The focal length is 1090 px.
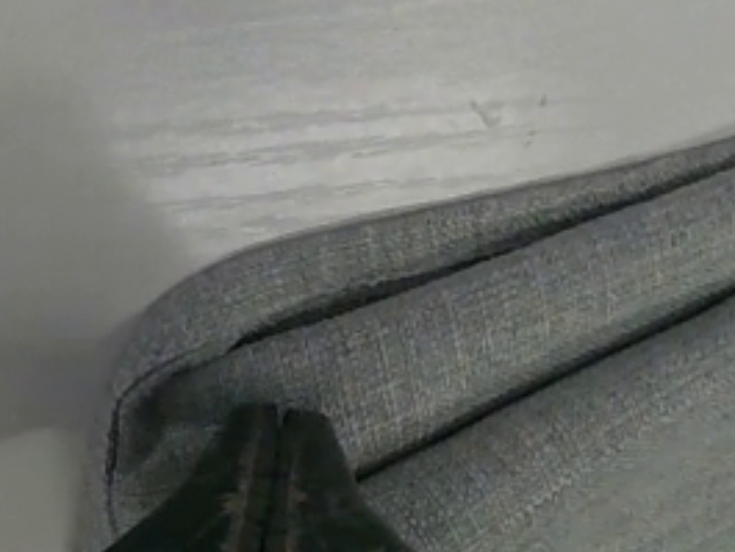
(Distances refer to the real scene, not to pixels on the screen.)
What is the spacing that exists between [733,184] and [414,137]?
2.23 inches

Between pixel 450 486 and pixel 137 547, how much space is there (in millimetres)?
75

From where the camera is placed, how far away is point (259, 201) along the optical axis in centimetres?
14.8

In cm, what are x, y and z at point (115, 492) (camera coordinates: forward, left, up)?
(15.3, 3.6, -3.1)

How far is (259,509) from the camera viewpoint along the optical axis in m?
0.104

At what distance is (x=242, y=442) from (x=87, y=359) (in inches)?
1.32

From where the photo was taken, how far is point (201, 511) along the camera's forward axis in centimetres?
10.2

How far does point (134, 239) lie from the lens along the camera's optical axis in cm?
14.3

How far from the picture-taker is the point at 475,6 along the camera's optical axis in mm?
150

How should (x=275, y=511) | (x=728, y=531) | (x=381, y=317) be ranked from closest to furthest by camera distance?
(x=275, y=511) → (x=381, y=317) → (x=728, y=531)

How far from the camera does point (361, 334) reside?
0.154 metres

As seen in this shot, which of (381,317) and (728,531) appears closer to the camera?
(381,317)

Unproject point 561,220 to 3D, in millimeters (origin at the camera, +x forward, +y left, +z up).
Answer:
(169, -30, 8)

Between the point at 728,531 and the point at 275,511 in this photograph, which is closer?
the point at 275,511

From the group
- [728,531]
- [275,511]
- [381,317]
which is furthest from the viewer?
[728,531]

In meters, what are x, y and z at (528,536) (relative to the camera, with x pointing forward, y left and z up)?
(0.169, -0.025, -0.041)

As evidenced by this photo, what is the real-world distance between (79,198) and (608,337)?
0.276 feet

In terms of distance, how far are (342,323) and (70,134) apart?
1.80 inches

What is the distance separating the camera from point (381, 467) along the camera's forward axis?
160 millimetres

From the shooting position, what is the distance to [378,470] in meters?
0.160

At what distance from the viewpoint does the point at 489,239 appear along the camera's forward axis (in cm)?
16.4

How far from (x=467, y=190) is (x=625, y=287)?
0.030 meters

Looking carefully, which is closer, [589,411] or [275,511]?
[275,511]
